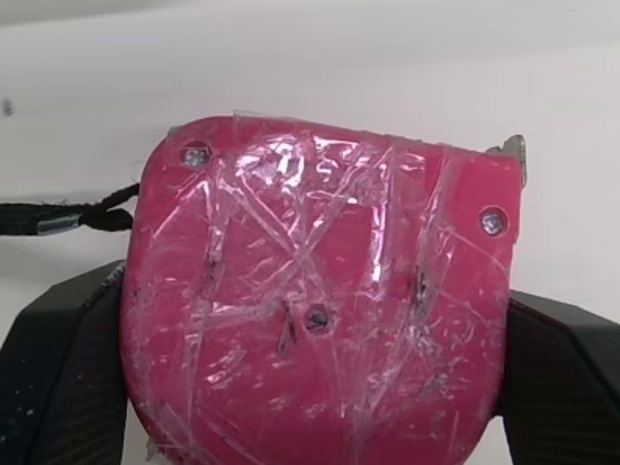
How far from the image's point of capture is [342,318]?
0.275 feet

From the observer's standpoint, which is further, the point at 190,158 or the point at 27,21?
the point at 27,21

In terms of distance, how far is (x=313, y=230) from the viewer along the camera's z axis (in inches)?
3.43

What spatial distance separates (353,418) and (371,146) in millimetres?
39

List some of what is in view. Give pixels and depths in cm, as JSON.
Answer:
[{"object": "tape measure", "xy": [312, 326], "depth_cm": 8.3}]

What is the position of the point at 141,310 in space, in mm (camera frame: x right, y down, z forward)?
(-23, 11, 82)

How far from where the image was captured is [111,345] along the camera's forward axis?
86 mm

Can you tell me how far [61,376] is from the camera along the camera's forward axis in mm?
65

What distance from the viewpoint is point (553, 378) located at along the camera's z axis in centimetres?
7.9

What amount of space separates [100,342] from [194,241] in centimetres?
1.9

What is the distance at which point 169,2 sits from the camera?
0.125 m

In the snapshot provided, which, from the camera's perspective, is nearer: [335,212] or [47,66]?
[335,212]

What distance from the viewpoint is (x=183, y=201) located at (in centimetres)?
8.6

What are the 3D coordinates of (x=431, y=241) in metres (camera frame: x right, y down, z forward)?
(0.017, 0.001, 0.089)

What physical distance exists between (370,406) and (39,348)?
0.140 ft

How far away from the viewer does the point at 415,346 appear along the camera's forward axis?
0.277ft

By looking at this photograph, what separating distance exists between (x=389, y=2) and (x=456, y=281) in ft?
0.253

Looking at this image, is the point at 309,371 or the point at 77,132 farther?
the point at 77,132
